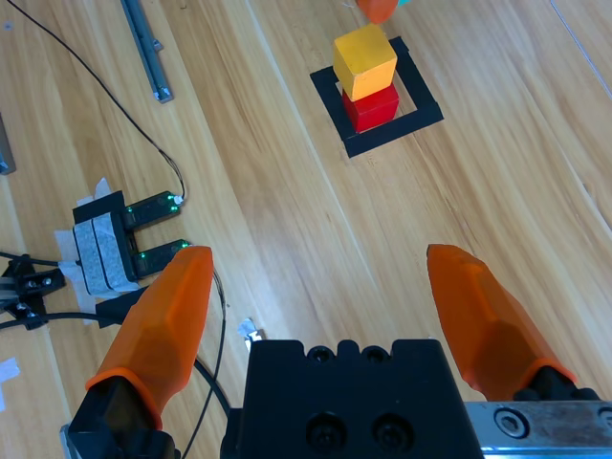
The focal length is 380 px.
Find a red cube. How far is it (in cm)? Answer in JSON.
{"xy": [373, 110], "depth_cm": 33.7}
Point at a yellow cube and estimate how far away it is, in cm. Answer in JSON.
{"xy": [364, 54], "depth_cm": 30.1}
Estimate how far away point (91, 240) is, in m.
0.359
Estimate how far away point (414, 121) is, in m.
0.372
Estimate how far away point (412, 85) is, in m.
0.379
